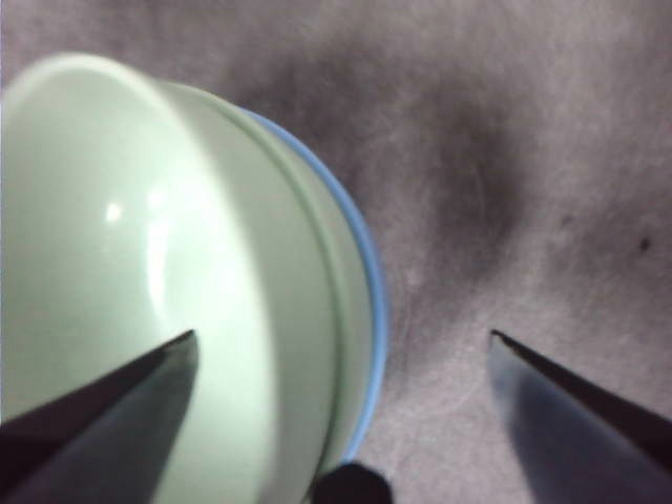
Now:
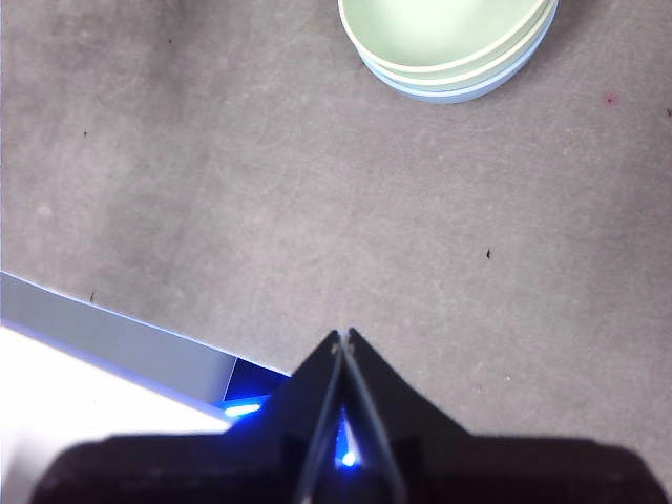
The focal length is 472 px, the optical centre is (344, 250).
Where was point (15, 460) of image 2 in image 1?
out of view
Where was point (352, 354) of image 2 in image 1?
on the gripper
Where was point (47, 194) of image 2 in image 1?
out of view
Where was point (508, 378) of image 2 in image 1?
out of view
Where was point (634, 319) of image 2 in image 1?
out of view
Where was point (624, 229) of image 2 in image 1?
out of view
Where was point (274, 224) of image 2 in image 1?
out of view
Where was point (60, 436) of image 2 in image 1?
out of view
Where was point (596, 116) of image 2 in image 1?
out of view
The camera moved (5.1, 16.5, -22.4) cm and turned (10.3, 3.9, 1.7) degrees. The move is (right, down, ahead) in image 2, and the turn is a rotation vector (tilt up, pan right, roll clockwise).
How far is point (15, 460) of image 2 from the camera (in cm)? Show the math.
Match in image 1: out of view, so can't triangulate
Depth by eye: about 43.7 cm
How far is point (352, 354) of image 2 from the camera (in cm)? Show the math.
Match in image 1: it moves with the camera, so can't triangulate
Depth by eye: about 11.2 cm
